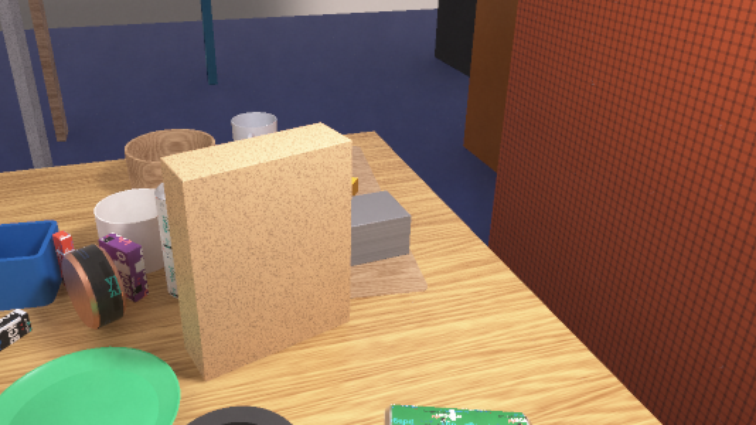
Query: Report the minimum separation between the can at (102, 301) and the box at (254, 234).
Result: approximately 69 millimeters
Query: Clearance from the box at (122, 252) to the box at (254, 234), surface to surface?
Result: approximately 105 millimeters
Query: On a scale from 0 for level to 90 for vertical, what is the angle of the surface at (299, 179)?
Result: approximately 90 degrees
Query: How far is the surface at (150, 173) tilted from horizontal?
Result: approximately 89 degrees
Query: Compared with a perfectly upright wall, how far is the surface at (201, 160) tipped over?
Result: approximately 90 degrees
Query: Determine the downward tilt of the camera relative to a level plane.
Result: approximately 29 degrees
